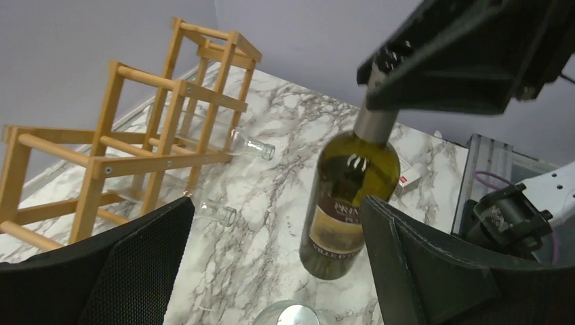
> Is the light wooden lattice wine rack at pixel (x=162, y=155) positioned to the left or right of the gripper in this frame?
left
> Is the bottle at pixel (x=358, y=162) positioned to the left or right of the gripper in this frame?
right
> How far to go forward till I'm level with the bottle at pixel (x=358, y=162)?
0.068 metres
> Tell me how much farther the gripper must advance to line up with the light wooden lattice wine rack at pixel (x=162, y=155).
0.185 metres
